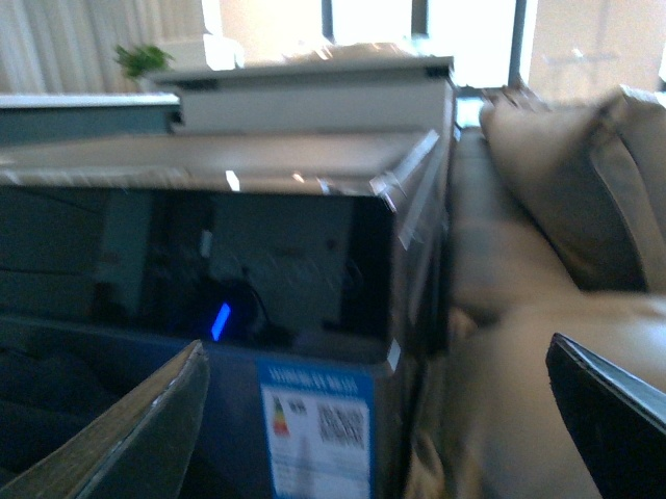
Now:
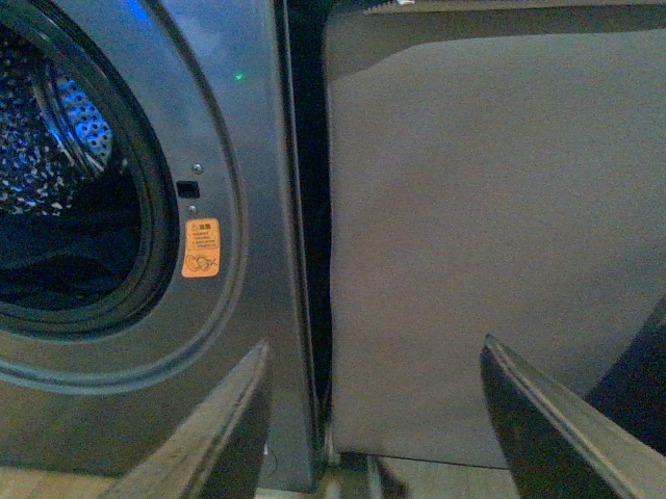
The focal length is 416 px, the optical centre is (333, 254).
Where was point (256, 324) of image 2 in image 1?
out of view
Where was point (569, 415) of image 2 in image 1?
on the gripper
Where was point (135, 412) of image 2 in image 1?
out of view
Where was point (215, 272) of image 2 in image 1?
out of view
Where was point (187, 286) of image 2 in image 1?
out of view
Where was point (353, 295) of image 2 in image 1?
out of view
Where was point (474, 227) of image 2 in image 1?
out of view
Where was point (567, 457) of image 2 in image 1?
on the gripper
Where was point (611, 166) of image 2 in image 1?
out of view
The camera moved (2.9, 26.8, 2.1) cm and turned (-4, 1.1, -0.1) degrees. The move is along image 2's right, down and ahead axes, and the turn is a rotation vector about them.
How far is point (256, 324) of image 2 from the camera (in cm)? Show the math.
Match in image 1: out of view, so can't triangulate
Estimated depth ≈ 40.2 cm
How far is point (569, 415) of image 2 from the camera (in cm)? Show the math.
Match in image 1: it moves with the camera, so can't triangulate
Estimated depth ≈ 7.0 cm
